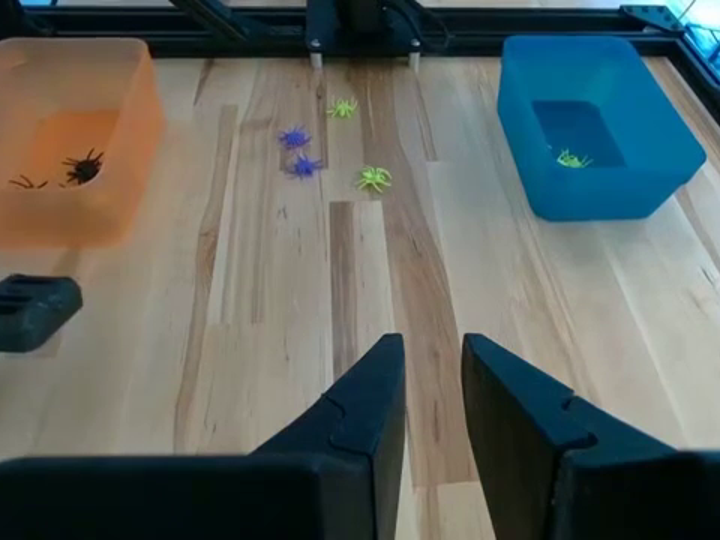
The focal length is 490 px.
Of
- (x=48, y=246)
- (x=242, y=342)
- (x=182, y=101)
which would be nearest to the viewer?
(x=242, y=342)

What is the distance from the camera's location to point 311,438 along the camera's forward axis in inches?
2.42

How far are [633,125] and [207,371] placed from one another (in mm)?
423

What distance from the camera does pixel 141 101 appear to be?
416 mm

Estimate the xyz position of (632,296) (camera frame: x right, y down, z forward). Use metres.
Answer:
(0.210, 0.020, 0.359)

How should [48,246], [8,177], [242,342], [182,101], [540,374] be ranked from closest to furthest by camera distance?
[540,374] → [242,342] → [48,246] → [8,177] → [182,101]

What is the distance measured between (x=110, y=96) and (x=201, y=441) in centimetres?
34.6

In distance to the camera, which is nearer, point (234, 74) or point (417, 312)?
point (417, 312)

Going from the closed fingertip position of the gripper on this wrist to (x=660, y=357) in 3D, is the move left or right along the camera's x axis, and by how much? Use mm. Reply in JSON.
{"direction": "right", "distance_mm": 195}

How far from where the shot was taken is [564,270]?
1.226 ft

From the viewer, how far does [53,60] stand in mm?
446

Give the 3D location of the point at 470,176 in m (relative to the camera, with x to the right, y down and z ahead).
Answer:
(0.101, -0.085, 0.435)

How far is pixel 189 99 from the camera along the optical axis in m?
0.497

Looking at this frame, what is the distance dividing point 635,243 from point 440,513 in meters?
0.270

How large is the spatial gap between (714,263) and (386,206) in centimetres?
27.5

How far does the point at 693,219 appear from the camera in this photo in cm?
40.4

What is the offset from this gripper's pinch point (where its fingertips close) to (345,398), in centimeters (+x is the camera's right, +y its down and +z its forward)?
(-2.0, 0.1, -3.5)

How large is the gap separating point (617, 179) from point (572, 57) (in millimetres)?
178

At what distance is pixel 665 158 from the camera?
390 mm

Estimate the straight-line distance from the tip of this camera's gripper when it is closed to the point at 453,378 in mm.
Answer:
225

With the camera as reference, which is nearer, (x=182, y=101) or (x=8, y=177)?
(x=8, y=177)

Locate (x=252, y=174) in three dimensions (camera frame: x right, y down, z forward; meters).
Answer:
(-0.093, -0.084, 0.435)

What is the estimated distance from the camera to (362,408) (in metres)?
0.070

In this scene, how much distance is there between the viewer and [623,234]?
15.56 inches

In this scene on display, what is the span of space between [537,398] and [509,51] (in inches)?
17.72

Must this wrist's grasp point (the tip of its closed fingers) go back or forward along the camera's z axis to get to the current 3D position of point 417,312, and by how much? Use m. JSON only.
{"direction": "forward", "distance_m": 0.245}

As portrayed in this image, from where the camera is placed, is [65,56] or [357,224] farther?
[65,56]
